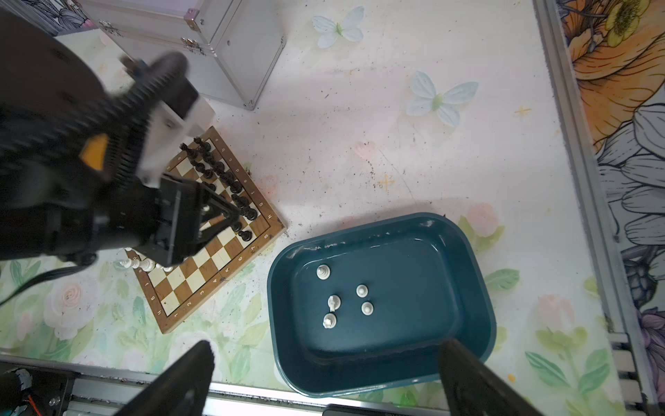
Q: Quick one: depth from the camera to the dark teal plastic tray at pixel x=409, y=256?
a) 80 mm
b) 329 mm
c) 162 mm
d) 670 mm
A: b
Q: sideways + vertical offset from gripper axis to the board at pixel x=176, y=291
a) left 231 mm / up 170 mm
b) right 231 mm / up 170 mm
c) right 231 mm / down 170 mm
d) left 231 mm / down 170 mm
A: d
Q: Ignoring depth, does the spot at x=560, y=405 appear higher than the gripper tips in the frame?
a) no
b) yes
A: a
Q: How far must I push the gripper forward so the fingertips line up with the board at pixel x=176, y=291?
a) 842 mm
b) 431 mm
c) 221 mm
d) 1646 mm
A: c
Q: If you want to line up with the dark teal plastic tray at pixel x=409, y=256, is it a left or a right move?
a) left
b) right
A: b
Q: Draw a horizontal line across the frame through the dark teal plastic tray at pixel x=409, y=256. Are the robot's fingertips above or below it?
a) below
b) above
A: a
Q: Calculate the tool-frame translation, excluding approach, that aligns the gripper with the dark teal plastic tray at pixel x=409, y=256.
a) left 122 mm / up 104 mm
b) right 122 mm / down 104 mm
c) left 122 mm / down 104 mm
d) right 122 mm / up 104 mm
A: b
